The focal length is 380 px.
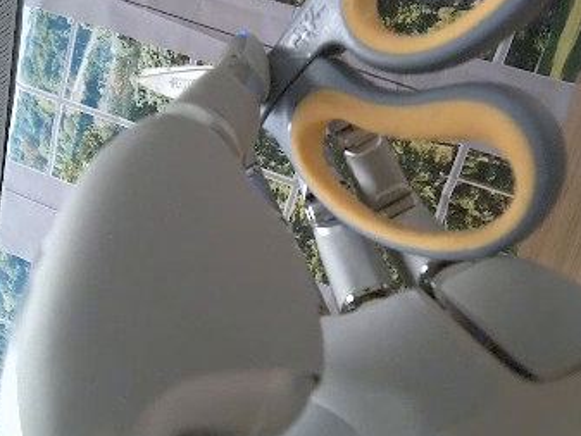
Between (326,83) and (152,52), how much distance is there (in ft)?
1.78

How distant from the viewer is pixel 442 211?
0.55 m

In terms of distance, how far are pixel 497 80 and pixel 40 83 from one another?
672 mm

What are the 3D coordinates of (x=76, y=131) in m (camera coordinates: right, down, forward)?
(-0.346, -0.128, 0.588)

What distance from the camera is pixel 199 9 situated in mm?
555

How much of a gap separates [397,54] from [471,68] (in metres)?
0.51

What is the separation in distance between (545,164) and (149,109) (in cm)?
58.3

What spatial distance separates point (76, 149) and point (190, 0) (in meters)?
0.28

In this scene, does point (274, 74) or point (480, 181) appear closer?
point (274, 74)

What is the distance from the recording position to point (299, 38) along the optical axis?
0.368ft

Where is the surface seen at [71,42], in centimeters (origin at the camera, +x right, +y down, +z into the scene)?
(-34.4, -25.3, 57.1)

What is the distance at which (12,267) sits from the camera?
0.64m

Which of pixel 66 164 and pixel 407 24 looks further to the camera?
pixel 66 164

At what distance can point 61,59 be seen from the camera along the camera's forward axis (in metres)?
0.57

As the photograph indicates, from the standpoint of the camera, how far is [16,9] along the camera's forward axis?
4.143 ft

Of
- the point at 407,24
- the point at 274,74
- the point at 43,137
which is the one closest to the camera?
the point at 274,74

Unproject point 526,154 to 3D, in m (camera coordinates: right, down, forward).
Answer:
(0.044, -0.011, 0.077)

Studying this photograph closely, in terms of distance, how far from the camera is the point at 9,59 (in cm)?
127.8

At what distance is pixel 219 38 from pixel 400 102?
528 mm

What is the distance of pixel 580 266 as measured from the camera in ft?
1.28

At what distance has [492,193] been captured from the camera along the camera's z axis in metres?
0.54

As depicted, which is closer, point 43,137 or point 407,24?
point 407,24

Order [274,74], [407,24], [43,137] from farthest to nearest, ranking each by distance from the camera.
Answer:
[43,137], [407,24], [274,74]
